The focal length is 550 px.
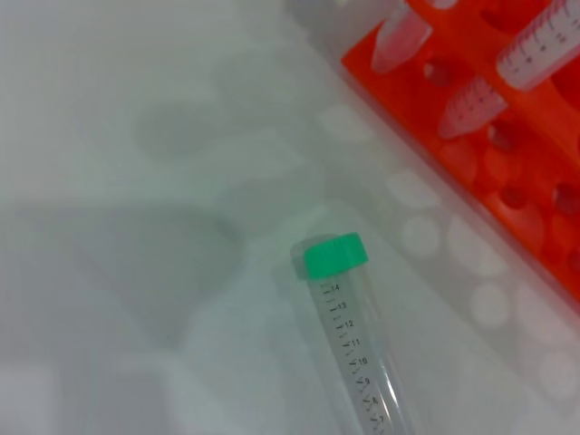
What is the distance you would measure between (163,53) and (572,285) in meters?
0.17

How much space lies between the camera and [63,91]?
185 mm

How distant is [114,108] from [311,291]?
92 millimetres

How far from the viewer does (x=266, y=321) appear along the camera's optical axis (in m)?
0.18

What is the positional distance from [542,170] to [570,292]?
0.05m

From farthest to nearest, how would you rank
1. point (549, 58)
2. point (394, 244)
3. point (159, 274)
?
point (394, 244), point (159, 274), point (549, 58)

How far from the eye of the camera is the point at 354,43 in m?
0.22

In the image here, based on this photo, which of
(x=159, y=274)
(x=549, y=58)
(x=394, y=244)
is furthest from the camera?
(x=394, y=244)

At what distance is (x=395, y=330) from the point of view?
193 mm

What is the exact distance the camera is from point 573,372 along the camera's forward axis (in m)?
0.21

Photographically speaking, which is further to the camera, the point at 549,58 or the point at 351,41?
the point at 351,41

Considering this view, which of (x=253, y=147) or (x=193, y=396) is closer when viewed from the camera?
(x=193, y=396)

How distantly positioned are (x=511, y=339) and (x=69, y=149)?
16.9 centimetres

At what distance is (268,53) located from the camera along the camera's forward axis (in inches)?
8.23

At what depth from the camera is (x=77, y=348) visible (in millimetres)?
167

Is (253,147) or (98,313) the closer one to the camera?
(98,313)

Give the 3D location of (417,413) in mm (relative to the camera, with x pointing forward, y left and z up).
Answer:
(185, -44, -65)

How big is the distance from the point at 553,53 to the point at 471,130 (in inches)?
1.93

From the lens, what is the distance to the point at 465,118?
0.624 feet

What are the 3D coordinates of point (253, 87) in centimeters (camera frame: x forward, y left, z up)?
(20.4, 1.1, 4.9)

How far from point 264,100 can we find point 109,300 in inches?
3.52

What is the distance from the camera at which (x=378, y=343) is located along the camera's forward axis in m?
0.19

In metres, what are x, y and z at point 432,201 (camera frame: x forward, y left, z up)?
(0.211, -0.057, 0.007)
